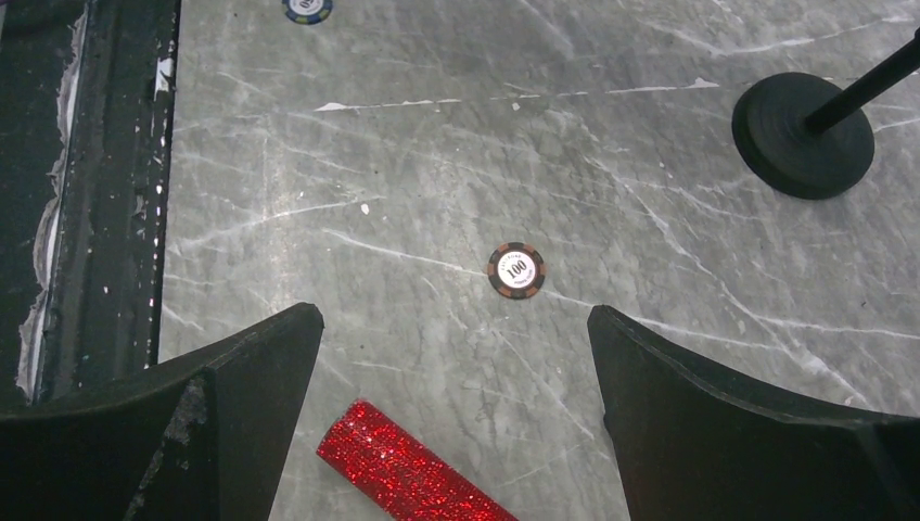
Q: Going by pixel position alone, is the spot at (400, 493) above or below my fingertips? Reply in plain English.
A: In the photo, the spot at (400, 493) is below the fingertips.
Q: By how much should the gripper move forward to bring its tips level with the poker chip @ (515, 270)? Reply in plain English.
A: To be level with the poker chip @ (515, 270), the gripper must still advance 12.1 centimetres.
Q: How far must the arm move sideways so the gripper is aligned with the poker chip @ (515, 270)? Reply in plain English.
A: To be in line with the poker chip @ (515, 270), the fingertips should slide 3.8 centimetres right.
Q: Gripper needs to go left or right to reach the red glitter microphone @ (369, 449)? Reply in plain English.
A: The side of the gripper that the red glitter microphone @ (369, 449) is on is the left.
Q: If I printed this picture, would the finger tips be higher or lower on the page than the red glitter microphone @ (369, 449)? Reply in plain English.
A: The finger tips are higher in the picture.
